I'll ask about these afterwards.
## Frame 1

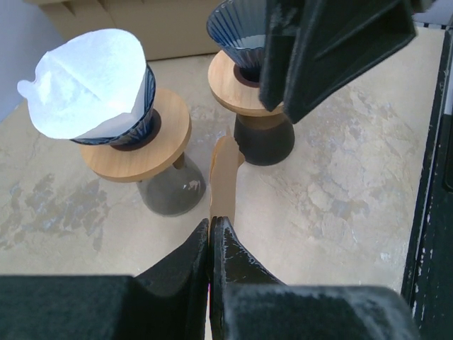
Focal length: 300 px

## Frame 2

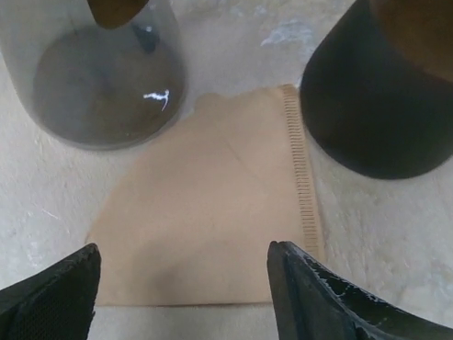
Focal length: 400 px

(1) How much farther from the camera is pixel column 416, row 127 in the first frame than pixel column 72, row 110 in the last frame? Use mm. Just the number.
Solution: 241
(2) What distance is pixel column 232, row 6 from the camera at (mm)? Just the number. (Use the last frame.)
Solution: 245
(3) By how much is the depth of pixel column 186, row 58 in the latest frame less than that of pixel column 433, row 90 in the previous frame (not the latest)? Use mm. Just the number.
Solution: 241
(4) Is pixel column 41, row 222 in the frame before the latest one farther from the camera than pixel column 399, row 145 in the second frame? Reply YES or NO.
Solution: YES
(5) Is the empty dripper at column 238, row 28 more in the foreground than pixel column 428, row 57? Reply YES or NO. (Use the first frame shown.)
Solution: YES
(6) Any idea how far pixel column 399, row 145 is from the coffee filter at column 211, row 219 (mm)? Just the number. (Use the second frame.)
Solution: 95
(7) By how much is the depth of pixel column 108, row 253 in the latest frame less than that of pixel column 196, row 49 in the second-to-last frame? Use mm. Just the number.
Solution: 388
